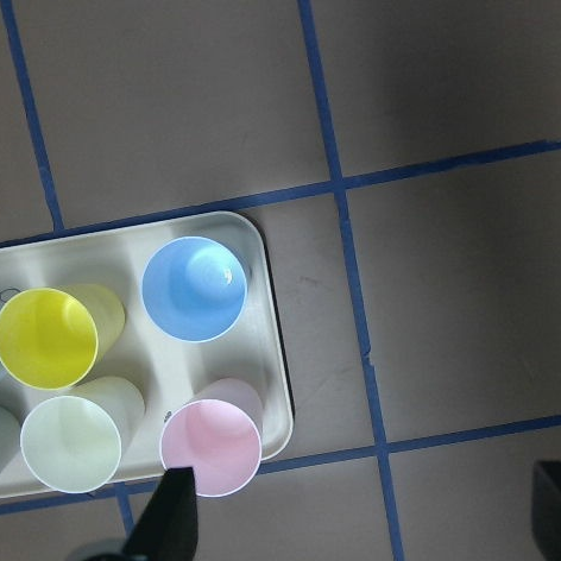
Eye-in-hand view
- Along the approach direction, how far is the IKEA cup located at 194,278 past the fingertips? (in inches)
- ~12.0 inches
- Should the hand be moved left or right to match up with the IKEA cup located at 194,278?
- left
